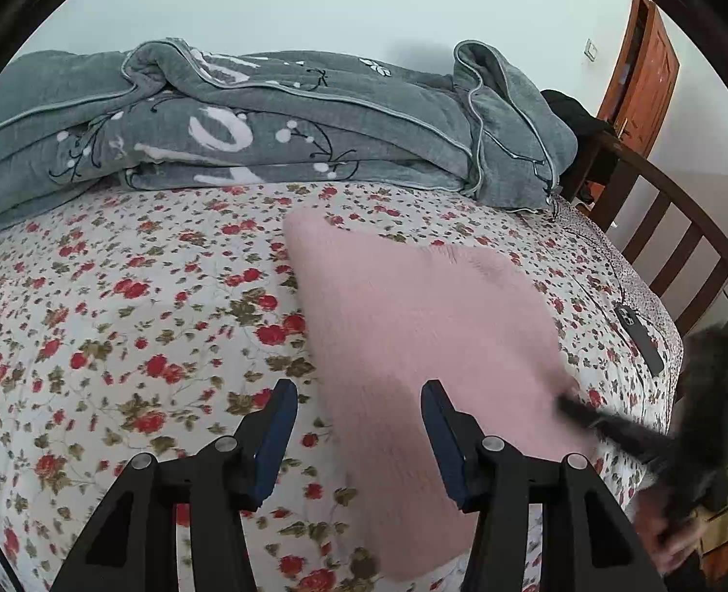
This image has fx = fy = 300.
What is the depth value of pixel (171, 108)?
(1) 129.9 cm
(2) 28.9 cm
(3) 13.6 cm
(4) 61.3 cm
2
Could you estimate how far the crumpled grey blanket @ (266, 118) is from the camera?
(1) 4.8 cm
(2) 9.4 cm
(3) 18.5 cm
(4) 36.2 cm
4
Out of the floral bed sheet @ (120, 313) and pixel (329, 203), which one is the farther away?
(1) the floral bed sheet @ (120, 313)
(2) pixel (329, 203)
2
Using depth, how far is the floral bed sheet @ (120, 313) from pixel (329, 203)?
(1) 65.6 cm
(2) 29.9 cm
2
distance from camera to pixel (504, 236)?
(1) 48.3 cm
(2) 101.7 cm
1
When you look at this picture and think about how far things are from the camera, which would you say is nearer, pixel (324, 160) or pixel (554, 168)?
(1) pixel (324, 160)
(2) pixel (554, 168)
1
